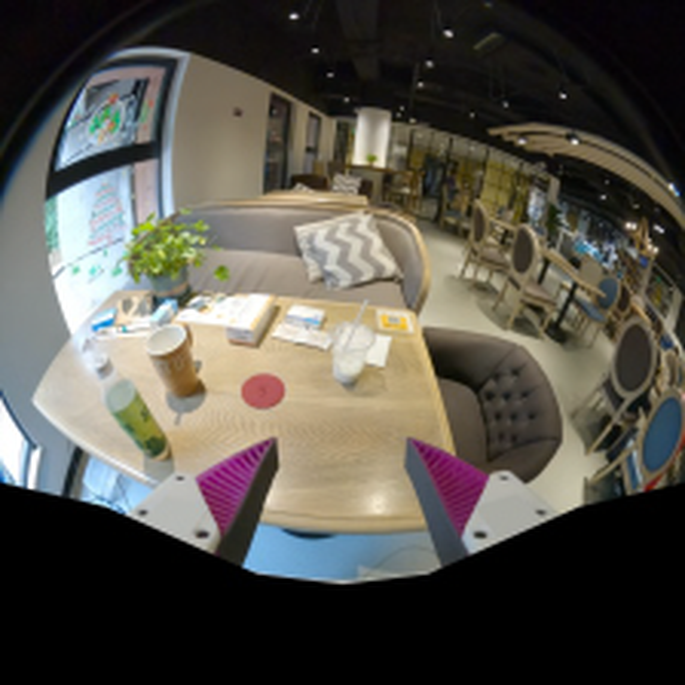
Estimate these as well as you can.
Locate the green bottle with one point. It may not be in the frame, in which case answer 'missing'. <142, 423>
Give the pixel coordinates of the small red coaster. It may not be in the frame, in which case answer 'missing'. <264, 389>
is there a brown paper cup here
Answer yes or no. Yes.
How much farther from the camera is point <200, 181> than point <181, 399>? 52.8 inches.
